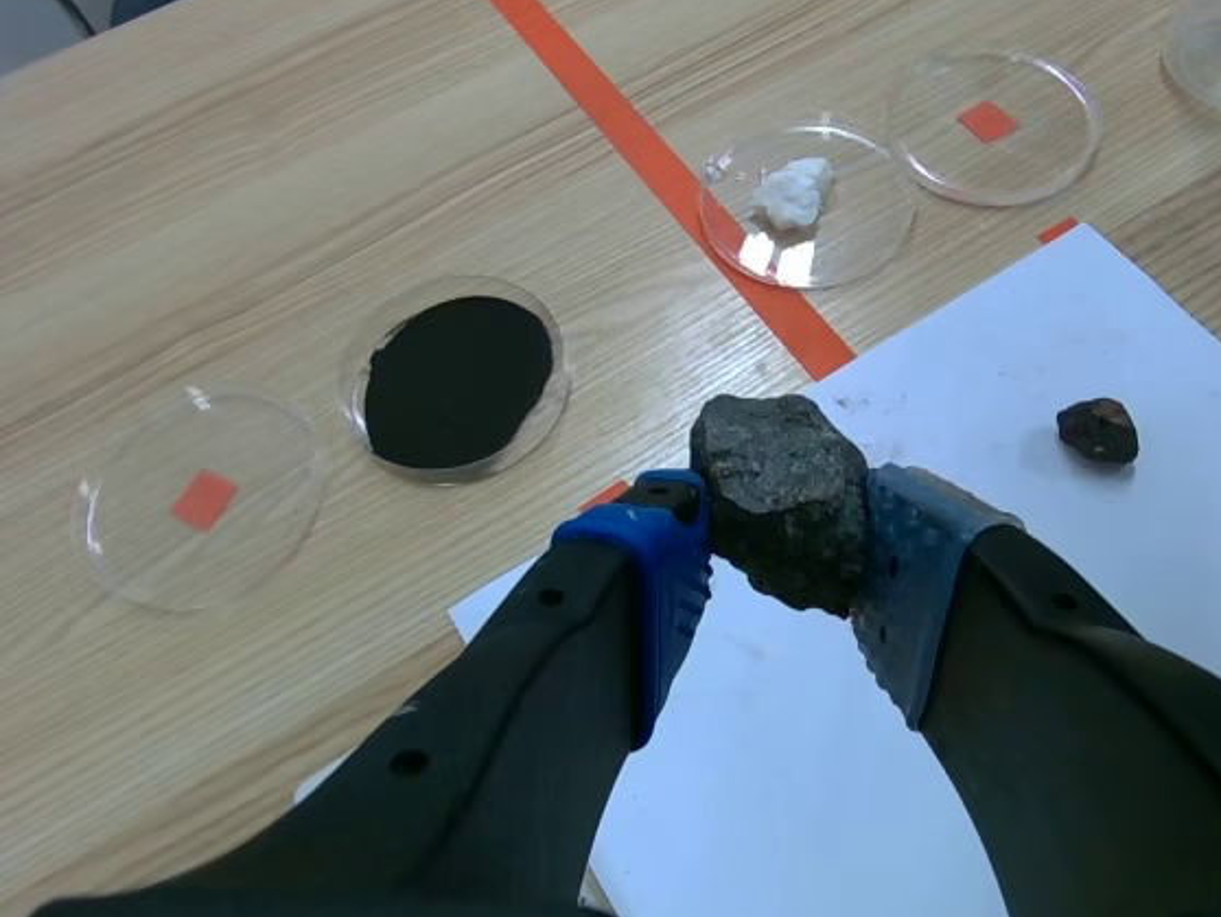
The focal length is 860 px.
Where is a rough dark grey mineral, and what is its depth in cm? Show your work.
Pixel: (784, 480)
Edge pixels: (778, 399), (778, 598)
Size in the image = 598 - 399 = 199 px
Physical size ≈ 3.5 cm
Distance from the camera = focal length × physical size / size in the image = 860 × 3.5 / 199 = 15.1 cm
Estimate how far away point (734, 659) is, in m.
0.292
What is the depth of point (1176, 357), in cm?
33.3
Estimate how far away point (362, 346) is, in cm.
35.5
